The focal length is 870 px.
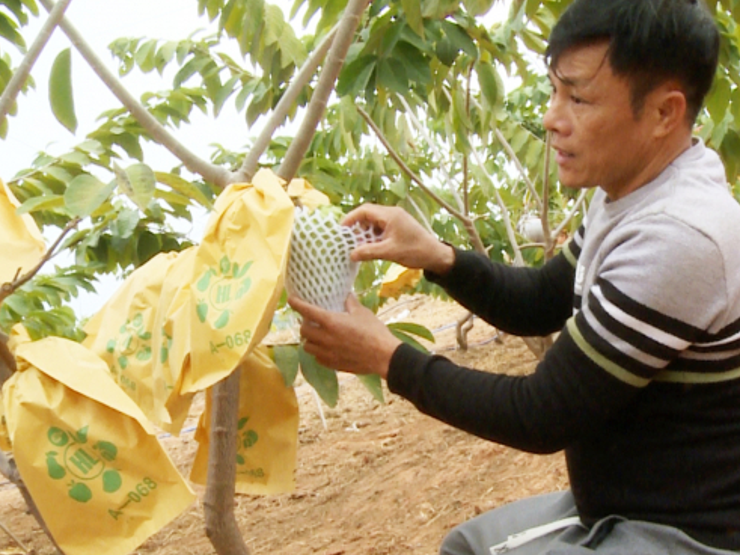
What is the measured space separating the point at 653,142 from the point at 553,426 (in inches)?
16.0

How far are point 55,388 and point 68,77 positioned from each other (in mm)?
638

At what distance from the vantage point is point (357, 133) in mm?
3338

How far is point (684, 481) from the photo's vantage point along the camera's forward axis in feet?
3.69

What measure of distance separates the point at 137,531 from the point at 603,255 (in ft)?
2.35

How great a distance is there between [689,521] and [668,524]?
1.1 inches

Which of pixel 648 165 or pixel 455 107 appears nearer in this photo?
pixel 648 165

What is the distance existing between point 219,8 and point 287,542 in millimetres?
2305

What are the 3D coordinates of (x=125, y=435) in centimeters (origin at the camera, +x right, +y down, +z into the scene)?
(-32, 21, 113)

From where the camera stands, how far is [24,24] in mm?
2063

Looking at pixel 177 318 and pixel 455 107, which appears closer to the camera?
pixel 177 318

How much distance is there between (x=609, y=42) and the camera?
1128 mm

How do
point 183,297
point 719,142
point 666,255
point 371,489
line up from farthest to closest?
point 371,489
point 719,142
point 183,297
point 666,255

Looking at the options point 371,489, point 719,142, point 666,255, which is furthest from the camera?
point 371,489

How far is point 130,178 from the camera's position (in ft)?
3.92

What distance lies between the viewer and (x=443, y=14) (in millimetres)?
1619

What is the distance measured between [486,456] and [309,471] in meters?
1.14

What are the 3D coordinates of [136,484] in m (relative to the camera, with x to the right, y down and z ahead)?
(-0.31, 0.27, 1.13)

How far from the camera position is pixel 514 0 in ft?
5.72

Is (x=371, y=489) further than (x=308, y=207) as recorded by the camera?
Yes

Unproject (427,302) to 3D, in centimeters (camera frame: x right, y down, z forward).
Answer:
(76, 33, 1150)

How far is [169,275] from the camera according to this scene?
4.39 feet

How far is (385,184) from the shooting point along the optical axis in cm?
369
